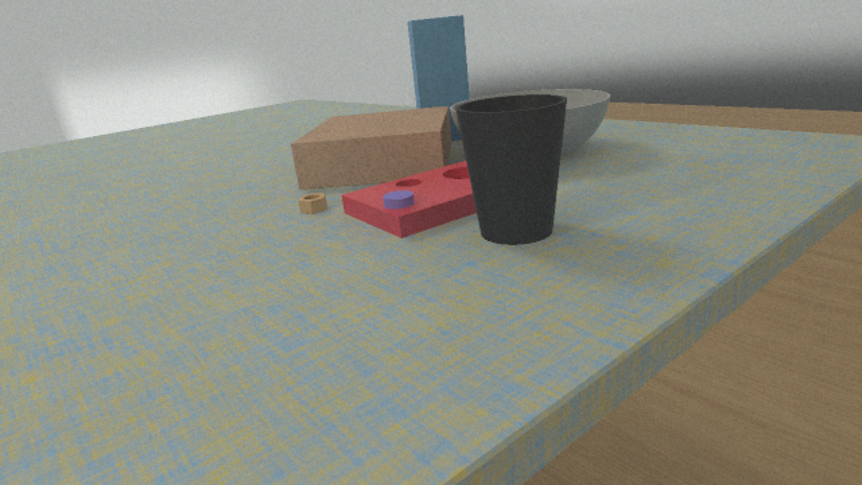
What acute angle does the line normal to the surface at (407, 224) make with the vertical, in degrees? 89
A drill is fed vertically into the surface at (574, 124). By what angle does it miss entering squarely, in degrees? 69
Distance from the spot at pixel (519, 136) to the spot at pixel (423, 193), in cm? 14.9
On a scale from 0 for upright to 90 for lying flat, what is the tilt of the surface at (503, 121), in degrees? 7
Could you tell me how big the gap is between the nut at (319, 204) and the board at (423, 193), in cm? 2.6
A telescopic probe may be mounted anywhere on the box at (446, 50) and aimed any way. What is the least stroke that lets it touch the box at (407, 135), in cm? 0.8
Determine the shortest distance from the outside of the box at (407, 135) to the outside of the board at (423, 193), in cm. 1.9
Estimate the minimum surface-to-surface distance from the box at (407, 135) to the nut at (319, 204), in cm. 6.9
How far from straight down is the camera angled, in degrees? 69
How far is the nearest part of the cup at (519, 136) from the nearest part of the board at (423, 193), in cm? 3.1
